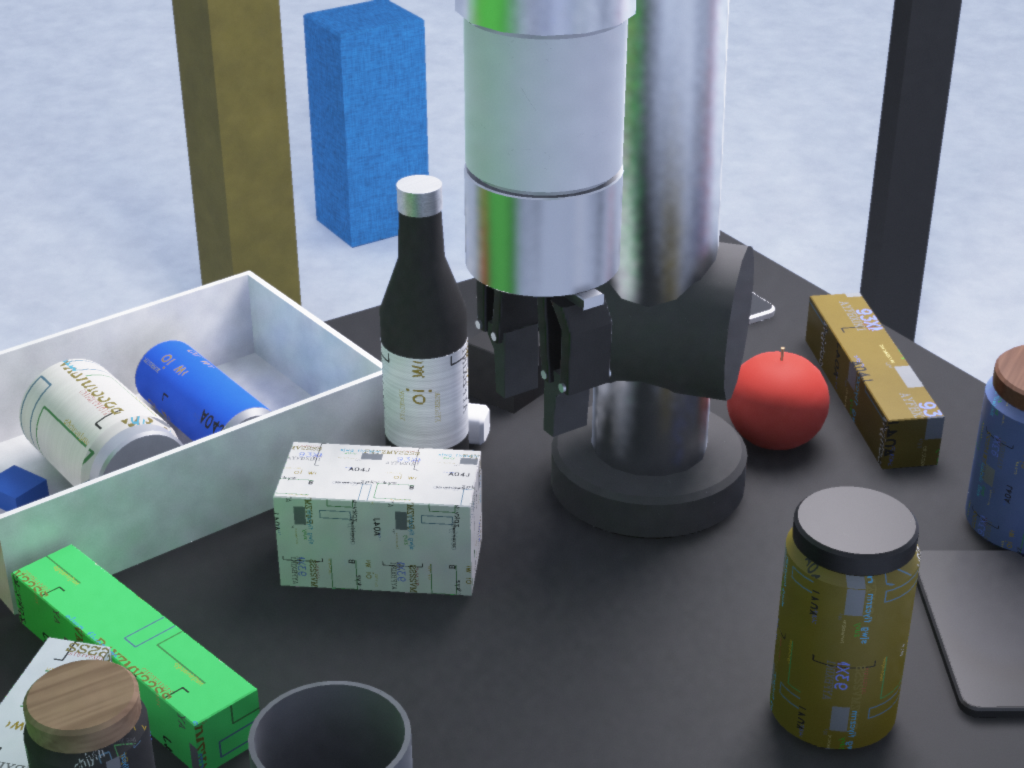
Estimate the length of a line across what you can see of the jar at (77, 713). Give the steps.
Actual size ≈ 5.9 cm
Edge pixels: (24, 713), (147, 713)
Size in pixels = 147 − 24 = 123 px
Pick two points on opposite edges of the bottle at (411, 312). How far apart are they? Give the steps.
Actual size ≈ 5.8 cm
Edge pixels: (380, 313), (466, 311)
Size in pixels = √((466 − 380)² + (313 − 311)²) = 86 px
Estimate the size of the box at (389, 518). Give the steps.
Actual size ≈ 13.5 cm
Edge pixels: (274, 513), (481, 523)
Size in pixels = √((481 − 274)² + (523 − 513)²) = 207 px
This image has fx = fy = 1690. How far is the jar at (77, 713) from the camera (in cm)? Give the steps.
Distance from the camera = focal length × actual size ÷ size in pixels = 1690 × 5.9 ÷ 123 = 81.1 cm
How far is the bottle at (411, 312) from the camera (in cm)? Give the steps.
Distance from the camera = focal length × actual size ÷ size in pixels = 1690 × 5.8 ÷ 86 = 114.0 cm
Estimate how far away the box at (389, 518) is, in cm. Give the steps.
Distance from the camera = focal length × actual size ÷ size in pixels = 1690 × 13.5 ÷ 207 = 110.2 cm
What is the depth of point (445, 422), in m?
1.18
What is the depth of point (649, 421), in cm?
114.5
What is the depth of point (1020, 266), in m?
3.04
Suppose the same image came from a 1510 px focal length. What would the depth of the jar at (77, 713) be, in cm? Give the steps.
Distance from the camera = focal length × actual size ÷ size in pixels = 1510 × 5.9 ÷ 123 = 72.4 cm
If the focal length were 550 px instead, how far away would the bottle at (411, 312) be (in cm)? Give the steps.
Distance from the camera = focal length × actual size ÷ size in pixels = 550 × 5.8 ÷ 86 = 37.1 cm
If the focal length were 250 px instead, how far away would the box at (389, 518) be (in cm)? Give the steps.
Distance from the camera = focal length × actual size ÷ size in pixels = 250 × 13.5 ÷ 207 = 16.3 cm
